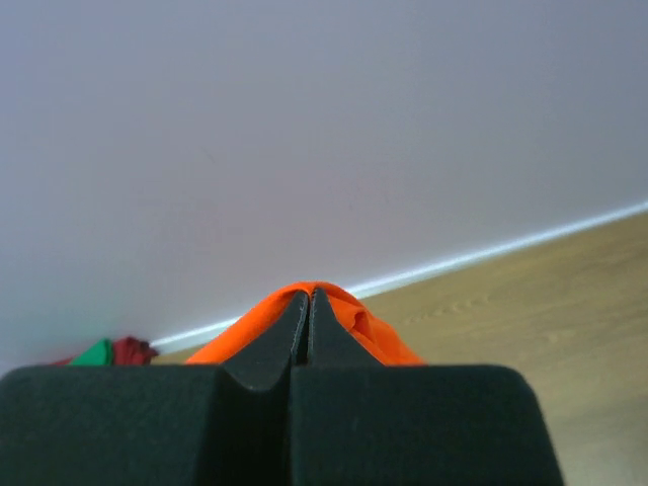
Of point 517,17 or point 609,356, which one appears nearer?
point 517,17

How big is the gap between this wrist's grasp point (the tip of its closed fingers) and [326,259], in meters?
0.442

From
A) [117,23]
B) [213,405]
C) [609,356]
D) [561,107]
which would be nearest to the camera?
[213,405]

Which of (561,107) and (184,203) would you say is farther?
(184,203)

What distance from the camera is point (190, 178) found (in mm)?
445

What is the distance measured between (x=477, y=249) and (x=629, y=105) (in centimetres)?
25.6

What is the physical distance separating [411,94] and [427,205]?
0.549 feet

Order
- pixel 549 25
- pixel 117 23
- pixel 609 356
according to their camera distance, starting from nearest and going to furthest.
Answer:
pixel 117 23 → pixel 549 25 → pixel 609 356

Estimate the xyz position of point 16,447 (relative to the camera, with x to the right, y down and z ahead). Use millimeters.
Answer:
(-24, 15, 30)

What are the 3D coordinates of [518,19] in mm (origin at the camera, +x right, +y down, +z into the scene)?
(163, -191, 333)

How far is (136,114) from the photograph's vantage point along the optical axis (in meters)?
0.377

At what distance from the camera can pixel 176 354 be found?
731 mm

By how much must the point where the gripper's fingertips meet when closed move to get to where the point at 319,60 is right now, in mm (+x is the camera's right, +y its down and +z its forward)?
(0, -182, 199)

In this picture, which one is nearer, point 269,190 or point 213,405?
point 213,405

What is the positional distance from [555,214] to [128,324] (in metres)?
0.714

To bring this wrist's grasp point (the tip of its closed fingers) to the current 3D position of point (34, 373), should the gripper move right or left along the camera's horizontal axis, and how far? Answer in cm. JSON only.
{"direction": "left", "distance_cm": 1.9}

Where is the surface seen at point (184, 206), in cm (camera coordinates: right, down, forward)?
(-17.1, -4.7, 47.9)

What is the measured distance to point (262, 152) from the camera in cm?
42.4

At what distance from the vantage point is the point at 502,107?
1.321 feet

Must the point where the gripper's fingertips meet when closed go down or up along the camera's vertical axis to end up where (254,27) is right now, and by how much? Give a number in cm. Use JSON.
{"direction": "up", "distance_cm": 19.8}

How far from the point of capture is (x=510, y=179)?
0.487 meters

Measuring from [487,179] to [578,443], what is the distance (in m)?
0.312

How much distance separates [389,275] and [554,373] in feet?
0.851

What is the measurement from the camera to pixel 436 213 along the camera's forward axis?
0.526 meters

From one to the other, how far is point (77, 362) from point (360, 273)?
0.545m

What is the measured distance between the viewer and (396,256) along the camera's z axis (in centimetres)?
59.7

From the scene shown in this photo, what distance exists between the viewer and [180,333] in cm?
74.6
